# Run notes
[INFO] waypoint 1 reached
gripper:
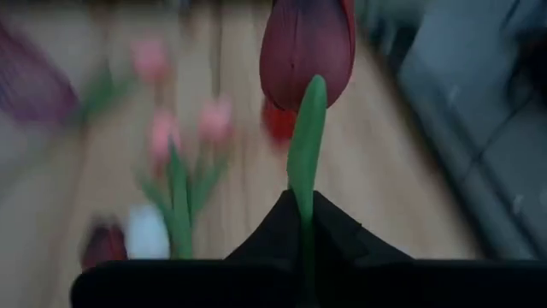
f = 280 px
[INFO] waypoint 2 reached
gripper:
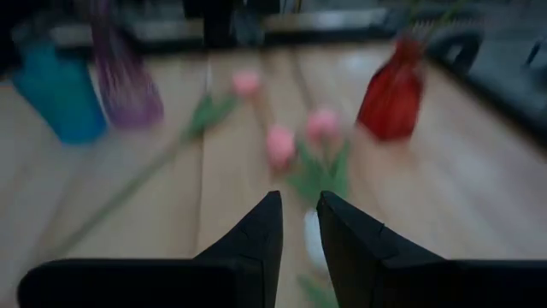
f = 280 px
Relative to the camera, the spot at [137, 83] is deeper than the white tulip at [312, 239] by 3.8 inches.
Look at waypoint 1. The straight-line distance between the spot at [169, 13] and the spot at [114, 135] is 9.7 inches.
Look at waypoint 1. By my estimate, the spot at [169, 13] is 17.5 inches from the camera.
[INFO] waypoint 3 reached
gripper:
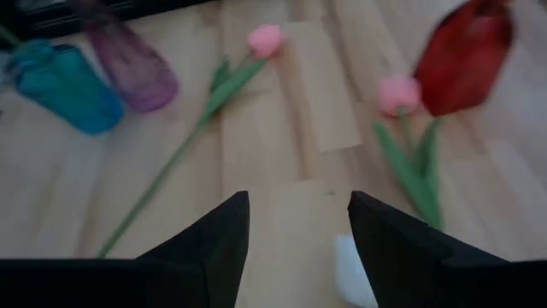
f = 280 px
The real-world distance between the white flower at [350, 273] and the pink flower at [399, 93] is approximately 6.2 inches.
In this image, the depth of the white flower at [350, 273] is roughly 7.9 inches.
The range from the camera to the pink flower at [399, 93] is 9.7 inches.
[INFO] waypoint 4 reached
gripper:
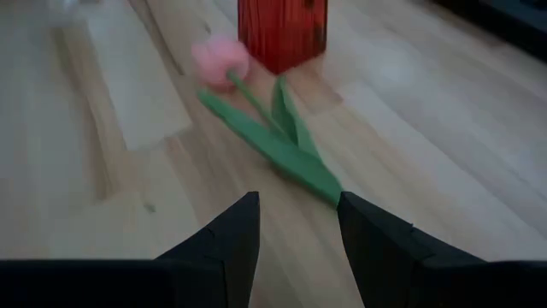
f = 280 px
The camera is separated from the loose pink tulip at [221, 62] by 7.1 inches.
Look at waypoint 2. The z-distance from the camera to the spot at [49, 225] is 9.8 inches.
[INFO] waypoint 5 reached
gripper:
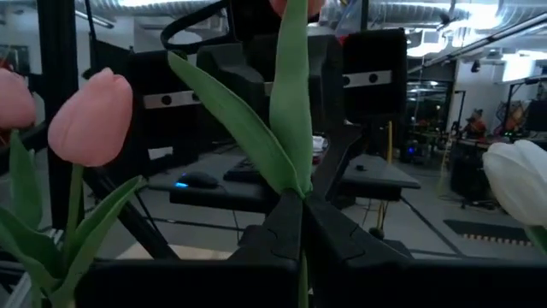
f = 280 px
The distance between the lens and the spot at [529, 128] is 146.6 inches.
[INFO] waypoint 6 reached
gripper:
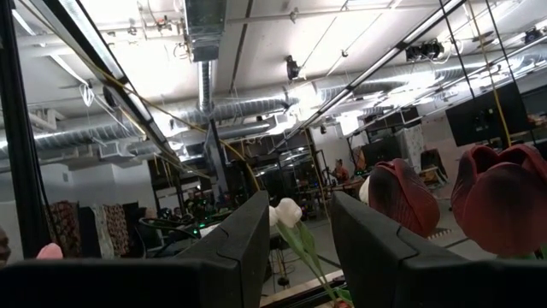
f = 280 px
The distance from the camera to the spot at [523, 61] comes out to 186.1 inches.
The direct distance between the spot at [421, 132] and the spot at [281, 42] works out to 119.9 inches.
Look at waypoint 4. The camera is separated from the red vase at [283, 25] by 7.0 inches.
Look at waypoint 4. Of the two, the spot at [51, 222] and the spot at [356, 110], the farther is the spot at [356, 110].
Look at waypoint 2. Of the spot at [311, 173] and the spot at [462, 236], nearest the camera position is the spot at [462, 236].
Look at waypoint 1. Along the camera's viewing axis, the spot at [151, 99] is 13.5 inches out.
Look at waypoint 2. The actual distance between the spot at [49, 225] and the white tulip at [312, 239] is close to 9.3 inches.
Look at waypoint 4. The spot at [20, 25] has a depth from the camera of 9.8 inches.
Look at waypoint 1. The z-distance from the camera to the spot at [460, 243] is 11.0 inches.
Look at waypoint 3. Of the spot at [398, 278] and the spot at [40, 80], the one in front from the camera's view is the spot at [398, 278].
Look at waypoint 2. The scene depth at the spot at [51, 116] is 11.9 inches.
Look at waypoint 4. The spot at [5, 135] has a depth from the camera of 6.9 inches.
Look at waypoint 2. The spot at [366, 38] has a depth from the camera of 21.4 inches.
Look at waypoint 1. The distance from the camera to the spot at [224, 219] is 10.6 inches.
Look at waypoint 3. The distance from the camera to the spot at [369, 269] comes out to 3.5 inches.
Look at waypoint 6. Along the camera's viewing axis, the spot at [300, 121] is 222.9 inches out.
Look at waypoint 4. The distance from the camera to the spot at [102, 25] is 9.8 inches.
